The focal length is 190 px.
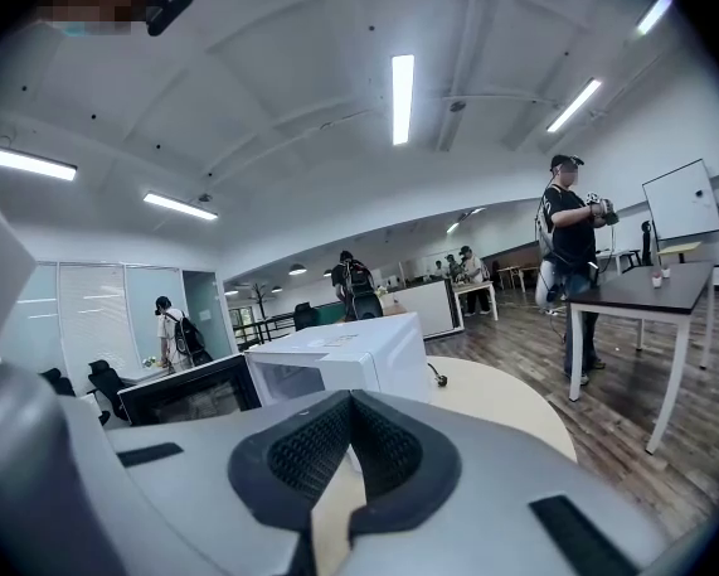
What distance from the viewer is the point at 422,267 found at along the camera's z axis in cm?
489.4

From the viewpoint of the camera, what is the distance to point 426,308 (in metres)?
3.193

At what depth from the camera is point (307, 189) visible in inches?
138.28

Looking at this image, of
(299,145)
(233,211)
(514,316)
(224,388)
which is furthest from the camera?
(233,211)

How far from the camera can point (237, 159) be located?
256.0cm

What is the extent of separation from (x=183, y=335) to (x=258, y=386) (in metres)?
2.083

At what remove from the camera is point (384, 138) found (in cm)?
292.3

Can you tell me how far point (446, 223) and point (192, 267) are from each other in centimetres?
624.8

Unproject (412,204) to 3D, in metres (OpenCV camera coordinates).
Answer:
(0.962, -1.506, 3.261)

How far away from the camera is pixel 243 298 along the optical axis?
4.707 m

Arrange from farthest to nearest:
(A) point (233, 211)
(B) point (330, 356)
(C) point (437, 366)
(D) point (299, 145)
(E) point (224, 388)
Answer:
(A) point (233, 211)
(D) point (299, 145)
(C) point (437, 366)
(E) point (224, 388)
(B) point (330, 356)

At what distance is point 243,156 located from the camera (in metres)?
2.574

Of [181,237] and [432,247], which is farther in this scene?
[432,247]

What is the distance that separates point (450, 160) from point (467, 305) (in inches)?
126.54

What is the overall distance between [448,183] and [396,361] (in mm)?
3868

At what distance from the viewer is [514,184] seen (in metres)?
2.946

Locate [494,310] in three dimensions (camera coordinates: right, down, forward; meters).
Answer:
(2.607, 0.416, 3.258)

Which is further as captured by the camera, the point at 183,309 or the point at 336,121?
the point at 183,309

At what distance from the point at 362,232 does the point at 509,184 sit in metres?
3.101

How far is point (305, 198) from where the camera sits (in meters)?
3.525

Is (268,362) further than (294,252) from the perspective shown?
No

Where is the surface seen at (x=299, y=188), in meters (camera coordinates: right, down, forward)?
(-1.211, -2.040, 3.538)

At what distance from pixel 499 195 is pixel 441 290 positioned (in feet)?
7.222
